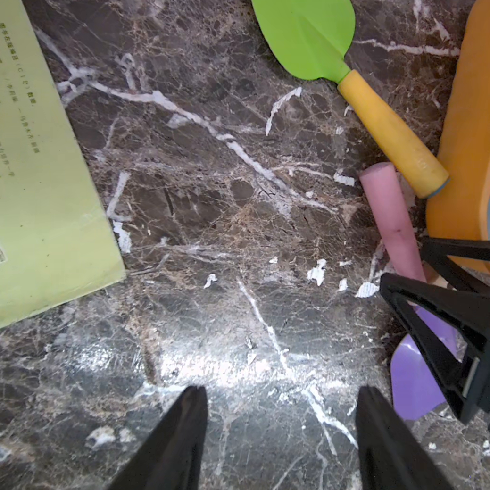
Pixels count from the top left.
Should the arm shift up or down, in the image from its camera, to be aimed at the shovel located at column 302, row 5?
Go up to aim at the shovel located at column 302, row 5.
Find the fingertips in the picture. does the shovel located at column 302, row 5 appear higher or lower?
In the picture, the shovel located at column 302, row 5 appears higher than the fingertips.
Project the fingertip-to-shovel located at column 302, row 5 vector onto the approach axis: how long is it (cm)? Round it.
20 cm.
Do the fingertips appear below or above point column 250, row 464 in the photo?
In the photo, the fingertips are above point column 250, row 464.
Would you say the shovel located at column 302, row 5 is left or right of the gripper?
Right, that's it.
